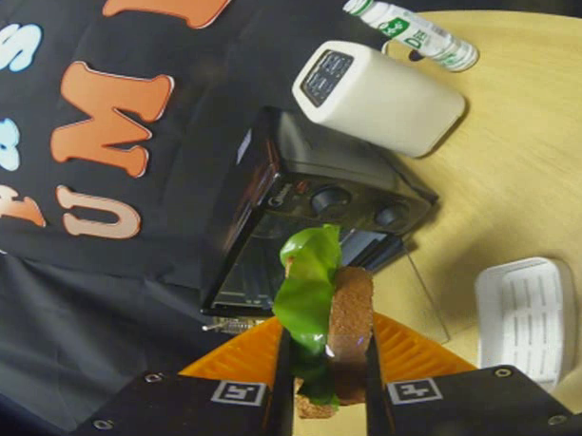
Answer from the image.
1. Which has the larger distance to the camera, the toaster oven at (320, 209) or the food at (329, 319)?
The toaster oven.
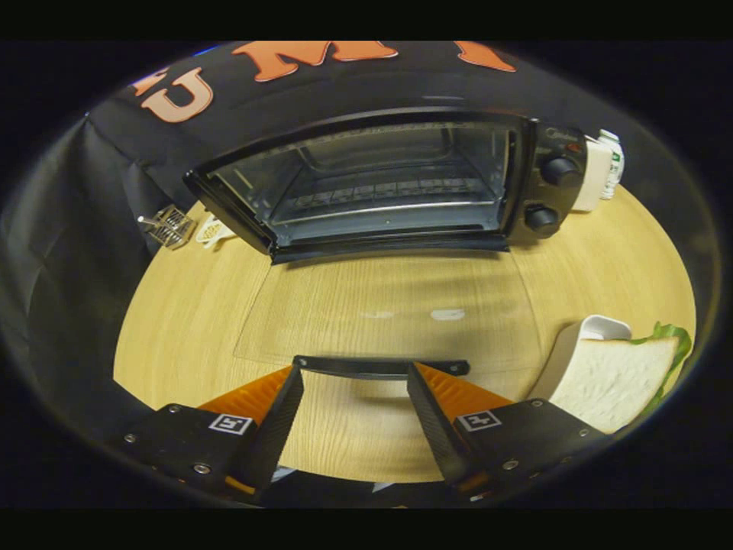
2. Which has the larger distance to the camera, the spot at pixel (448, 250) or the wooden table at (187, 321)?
The wooden table at (187, 321).
